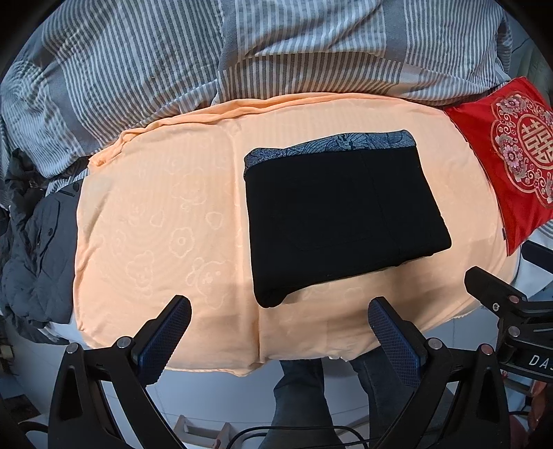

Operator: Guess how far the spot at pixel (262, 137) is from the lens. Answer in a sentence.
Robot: The spot at pixel (262, 137) appears at a camera distance of 39.3 centimetres.
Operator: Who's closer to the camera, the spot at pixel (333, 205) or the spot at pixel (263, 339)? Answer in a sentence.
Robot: Between the spot at pixel (333, 205) and the spot at pixel (263, 339), the one closer to the camera is the spot at pixel (333, 205).
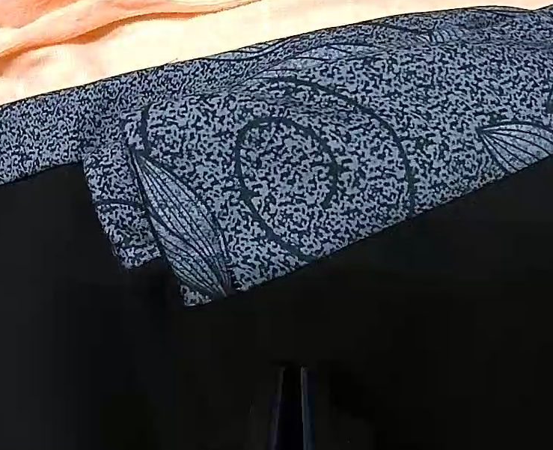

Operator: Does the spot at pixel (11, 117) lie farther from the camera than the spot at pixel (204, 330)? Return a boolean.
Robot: True
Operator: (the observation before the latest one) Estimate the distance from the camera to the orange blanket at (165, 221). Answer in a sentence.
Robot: The orange blanket at (165, 221) lies at roughly 33.9 centimetres from the camera.
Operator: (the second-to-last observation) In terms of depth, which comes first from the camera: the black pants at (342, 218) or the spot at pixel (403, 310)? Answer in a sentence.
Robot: The black pants at (342, 218) and the spot at pixel (403, 310) differ in depth, and the closer of them is the black pants at (342, 218).
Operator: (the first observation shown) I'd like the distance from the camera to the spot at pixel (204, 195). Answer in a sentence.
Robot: The distance between the lens and the spot at pixel (204, 195) is 35.7 centimetres.
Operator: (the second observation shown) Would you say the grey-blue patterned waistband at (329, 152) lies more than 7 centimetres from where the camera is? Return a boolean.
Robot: True
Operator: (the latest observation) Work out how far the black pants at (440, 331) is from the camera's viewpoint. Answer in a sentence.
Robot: The estimated depth of the black pants at (440, 331) from the camera is 12.0 centimetres.
